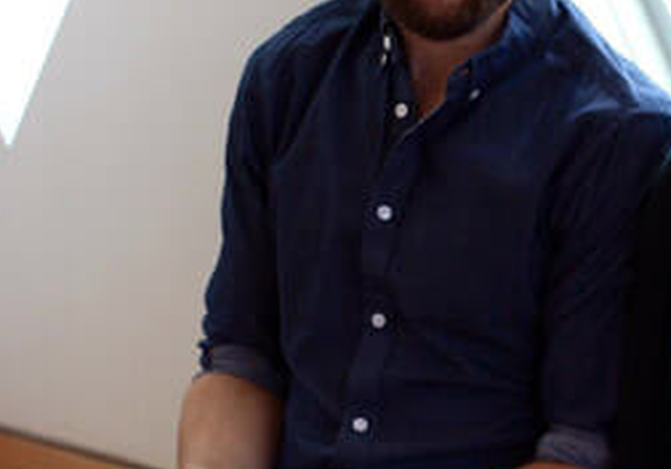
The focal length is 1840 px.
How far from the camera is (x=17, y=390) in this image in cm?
339

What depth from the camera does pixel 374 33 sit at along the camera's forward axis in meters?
2.18

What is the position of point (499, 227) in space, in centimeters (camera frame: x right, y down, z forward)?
(18, -1, 201)

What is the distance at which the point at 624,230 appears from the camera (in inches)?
77.4

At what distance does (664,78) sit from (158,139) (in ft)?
2.84

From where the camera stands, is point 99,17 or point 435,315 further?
point 99,17

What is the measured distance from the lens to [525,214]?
1.99 meters

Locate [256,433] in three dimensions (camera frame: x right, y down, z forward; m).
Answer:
(-0.09, 0.24, 2.22)

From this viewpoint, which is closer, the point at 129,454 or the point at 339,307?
the point at 339,307

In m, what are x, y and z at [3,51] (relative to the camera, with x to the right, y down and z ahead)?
(-0.61, -0.34, 3.38)

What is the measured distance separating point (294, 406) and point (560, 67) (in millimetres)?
511

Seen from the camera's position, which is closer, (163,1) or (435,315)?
(435,315)

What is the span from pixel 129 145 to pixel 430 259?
1.15m

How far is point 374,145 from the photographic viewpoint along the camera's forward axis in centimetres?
211

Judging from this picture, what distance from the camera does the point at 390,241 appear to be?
2.06m

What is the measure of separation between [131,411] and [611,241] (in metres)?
1.40

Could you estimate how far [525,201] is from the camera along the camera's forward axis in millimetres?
1990

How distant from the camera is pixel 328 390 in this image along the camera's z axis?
214 centimetres

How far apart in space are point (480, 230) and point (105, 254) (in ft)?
4.21

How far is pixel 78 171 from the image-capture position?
3.18 meters

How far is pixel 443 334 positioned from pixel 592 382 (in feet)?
0.60
